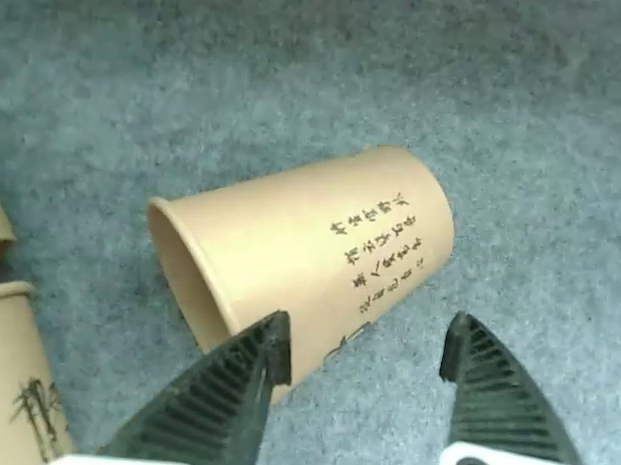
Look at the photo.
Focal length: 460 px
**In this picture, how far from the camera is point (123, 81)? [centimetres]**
Point (123, 81) lies at roughly 18.3 centimetres from the camera.

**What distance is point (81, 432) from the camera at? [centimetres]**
Measured from the camera, point (81, 432) is 16.0 centimetres away.

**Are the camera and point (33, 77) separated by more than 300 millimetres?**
no

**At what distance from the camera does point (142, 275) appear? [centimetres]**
Seen from the camera, point (142, 275) lies at a depth of 17.2 centimetres.

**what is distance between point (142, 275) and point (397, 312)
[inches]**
The distance separating point (142, 275) and point (397, 312) is roughly 4.2 inches.

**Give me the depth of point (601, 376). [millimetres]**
From the lens, point (601, 376) is about 222 millimetres away.

